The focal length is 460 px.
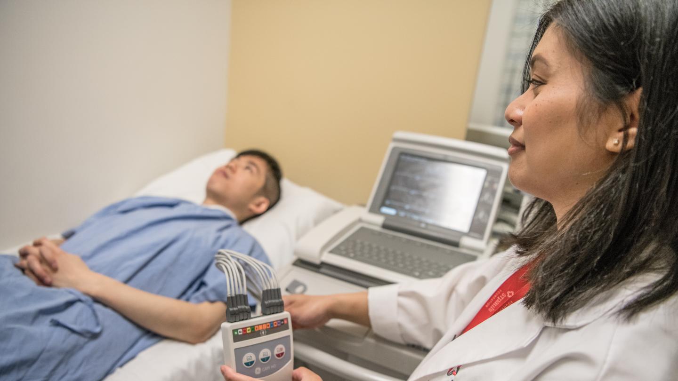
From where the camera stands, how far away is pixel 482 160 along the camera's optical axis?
1.49 metres

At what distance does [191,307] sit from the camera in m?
1.13

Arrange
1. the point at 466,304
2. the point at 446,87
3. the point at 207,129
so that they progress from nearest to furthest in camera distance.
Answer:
the point at 466,304, the point at 446,87, the point at 207,129

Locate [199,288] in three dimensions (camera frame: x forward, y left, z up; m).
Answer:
(1.25, 0.38, -0.27)

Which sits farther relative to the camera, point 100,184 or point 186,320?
point 100,184

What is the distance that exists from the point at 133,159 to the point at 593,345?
5.29 ft

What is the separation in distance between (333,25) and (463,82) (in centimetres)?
57

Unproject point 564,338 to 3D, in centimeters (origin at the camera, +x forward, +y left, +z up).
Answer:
(61, -30, -20)

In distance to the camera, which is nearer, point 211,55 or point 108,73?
point 108,73

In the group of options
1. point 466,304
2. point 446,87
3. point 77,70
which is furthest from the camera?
point 446,87

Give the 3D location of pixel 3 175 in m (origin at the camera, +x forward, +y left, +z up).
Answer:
(1.31, 0.96, 0.04)

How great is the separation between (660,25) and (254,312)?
1.05 m

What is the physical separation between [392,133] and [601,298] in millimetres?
1273

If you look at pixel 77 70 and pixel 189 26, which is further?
pixel 189 26

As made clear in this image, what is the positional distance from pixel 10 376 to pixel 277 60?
1.46 m

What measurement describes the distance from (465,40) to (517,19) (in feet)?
0.83

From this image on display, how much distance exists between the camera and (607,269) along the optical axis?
60 centimetres

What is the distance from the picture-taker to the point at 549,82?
662 millimetres

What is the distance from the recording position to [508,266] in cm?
88

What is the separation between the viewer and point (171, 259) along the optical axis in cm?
125

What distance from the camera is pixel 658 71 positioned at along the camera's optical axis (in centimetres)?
55

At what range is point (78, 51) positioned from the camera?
4.69ft

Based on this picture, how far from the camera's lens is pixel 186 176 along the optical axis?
185 cm
